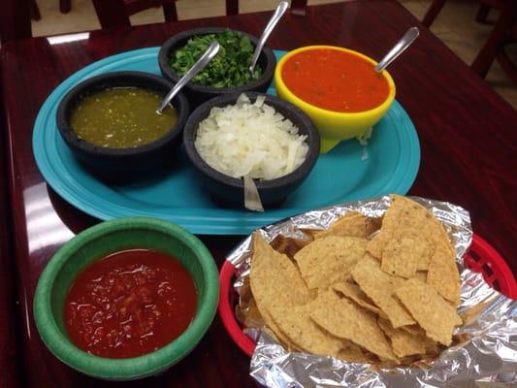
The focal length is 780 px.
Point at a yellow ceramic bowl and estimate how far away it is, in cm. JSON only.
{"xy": [334, 118], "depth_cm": 69.2}
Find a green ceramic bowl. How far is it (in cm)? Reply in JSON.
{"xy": [101, 248], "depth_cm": 55.2}
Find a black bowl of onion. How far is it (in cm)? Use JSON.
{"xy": [250, 146], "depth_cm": 65.6}
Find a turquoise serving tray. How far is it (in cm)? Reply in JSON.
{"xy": [186, 184], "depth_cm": 68.5}
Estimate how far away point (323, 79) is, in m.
0.739
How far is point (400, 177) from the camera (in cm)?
68.9
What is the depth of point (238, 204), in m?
0.644
